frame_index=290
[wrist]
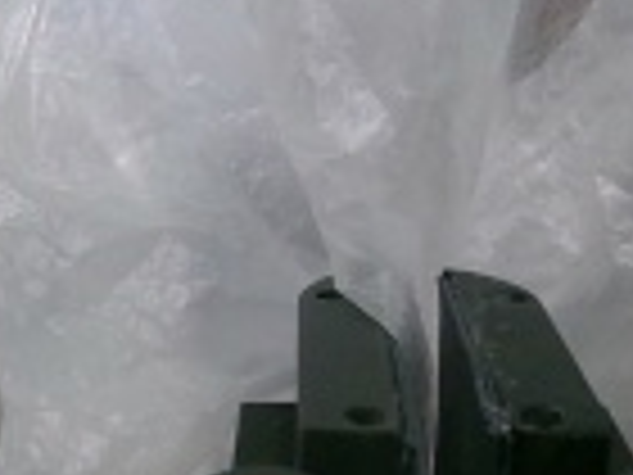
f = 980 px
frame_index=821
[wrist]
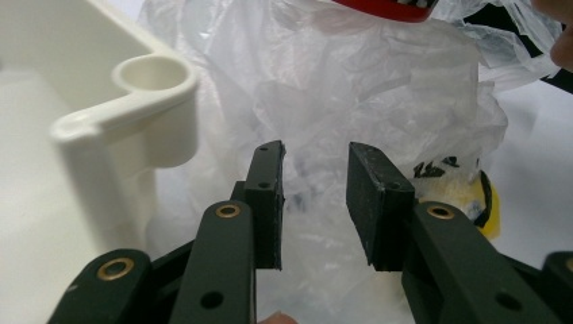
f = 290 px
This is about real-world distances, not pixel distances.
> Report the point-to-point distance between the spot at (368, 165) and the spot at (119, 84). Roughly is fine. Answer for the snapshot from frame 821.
~3 inches
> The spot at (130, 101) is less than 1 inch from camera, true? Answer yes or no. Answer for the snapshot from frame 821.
no
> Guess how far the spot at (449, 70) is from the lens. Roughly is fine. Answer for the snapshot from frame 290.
Looks like 5 inches.
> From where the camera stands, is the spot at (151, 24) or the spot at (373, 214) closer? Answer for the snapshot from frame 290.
The nearer one is the spot at (373, 214).
